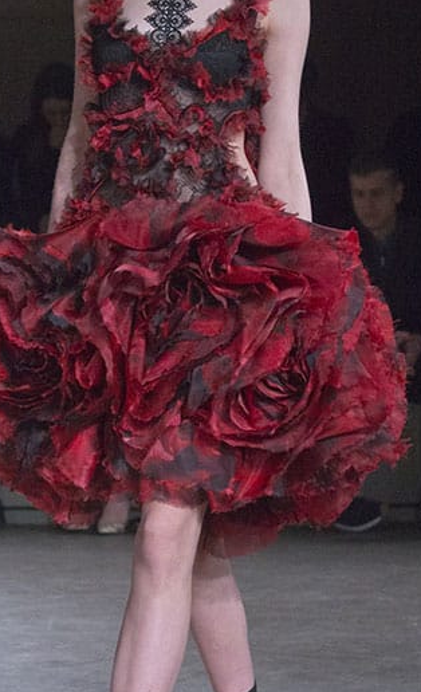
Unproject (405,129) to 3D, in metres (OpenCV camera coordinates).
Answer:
(0.83, -0.92, 20.16)

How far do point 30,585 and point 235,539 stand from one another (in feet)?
24.1

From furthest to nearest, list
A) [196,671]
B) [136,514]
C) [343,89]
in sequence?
[343,89] → [136,514] → [196,671]

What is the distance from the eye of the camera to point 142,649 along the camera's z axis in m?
7.29

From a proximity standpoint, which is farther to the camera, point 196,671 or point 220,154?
point 196,671

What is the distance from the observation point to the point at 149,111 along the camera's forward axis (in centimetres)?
774

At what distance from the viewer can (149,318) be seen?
24.0 ft

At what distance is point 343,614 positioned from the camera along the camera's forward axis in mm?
13692

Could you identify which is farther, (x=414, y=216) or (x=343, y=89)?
(x=343, y=89)

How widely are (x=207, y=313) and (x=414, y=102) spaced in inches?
811

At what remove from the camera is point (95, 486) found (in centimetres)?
743

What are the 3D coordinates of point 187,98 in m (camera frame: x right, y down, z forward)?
(-0.04, -0.40, 7.79)

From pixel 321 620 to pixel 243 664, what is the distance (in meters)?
5.53

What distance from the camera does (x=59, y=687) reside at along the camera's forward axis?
11395 millimetres

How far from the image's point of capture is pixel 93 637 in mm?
12935

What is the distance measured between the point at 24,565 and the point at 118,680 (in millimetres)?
8831

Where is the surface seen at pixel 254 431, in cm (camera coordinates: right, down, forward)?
(7, 13, 725)

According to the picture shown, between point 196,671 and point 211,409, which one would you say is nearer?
point 211,409

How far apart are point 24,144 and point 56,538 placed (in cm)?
325

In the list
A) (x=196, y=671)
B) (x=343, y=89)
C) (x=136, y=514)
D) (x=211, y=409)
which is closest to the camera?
(x=211, y=409)

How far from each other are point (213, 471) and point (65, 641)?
5599mm

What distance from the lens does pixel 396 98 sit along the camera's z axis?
2775cm

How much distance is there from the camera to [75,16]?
8.15 m
